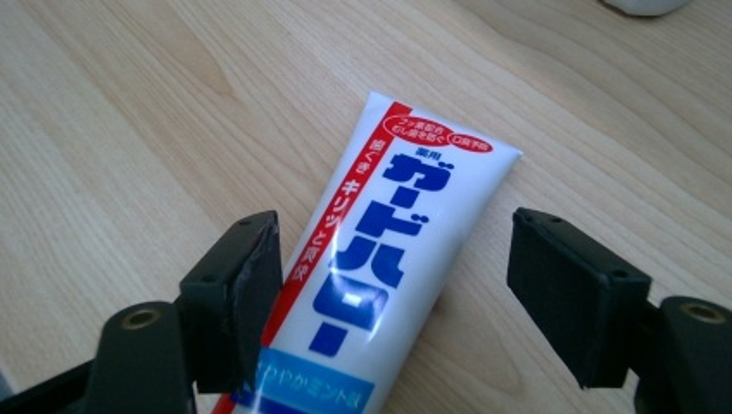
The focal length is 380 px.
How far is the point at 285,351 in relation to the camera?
0.302ft

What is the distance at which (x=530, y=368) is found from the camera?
4.87 inches

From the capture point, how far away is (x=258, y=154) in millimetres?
149

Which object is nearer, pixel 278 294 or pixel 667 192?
pixel 278 294

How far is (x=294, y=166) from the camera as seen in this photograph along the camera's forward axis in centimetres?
14.7

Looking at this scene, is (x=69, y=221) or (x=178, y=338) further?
(x=69, y=221)

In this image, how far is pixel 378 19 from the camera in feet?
0.559

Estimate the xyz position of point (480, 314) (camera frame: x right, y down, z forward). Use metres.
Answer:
(0.040, 0.037, 0.129)

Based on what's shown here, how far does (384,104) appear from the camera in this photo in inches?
5.45

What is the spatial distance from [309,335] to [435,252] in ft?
0.140

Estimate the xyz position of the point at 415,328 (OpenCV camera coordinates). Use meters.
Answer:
(0.014, 0.034, 0.105)

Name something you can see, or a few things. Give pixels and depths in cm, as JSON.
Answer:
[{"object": "toothpaste tube", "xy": [389, 266], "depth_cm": 10.5}]

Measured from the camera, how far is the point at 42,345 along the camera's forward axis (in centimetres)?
12.7

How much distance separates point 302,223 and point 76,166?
9.5cm

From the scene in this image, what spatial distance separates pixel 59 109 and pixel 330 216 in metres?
0.134

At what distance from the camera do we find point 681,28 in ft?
0.551

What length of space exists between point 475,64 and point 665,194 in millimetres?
90

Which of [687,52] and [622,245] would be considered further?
[687,52]
